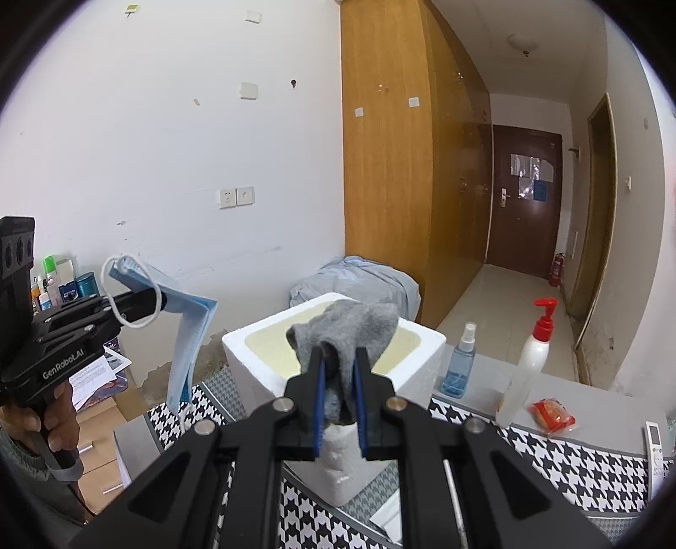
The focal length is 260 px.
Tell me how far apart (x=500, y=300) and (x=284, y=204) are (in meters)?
2.264

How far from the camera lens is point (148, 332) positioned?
2.841 feet

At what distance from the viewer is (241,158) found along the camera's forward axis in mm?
1001

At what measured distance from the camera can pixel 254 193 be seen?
43.64 inches

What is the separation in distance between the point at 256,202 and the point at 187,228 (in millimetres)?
361

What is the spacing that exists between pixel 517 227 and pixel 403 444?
381.6 centimetres

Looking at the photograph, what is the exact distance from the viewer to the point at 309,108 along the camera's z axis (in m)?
1.180

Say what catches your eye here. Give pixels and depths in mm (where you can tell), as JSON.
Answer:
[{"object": "white pump bottle", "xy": [528, 362], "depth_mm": 250}, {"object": "white foam box", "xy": [262, 371], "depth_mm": 211}, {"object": "black-and-white houndstooth cloth", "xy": [550, 457]}, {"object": "blue spray bottle", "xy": [459, 368], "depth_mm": 350}]

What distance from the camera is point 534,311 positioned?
2.007m

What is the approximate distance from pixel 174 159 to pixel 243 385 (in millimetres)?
972

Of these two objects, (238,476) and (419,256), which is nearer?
(238,476)

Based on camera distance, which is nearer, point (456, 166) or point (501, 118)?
point (456, 166)

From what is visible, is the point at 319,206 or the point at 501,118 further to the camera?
the point at 501,118

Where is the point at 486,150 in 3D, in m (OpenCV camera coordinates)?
(1.738, -1.601, 2.361)

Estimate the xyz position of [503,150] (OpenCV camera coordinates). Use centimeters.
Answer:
(224.8, -186.6, 261.6)

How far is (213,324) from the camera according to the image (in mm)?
1116

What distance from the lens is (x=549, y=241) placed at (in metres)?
2.588

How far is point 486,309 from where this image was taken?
83.90 inches
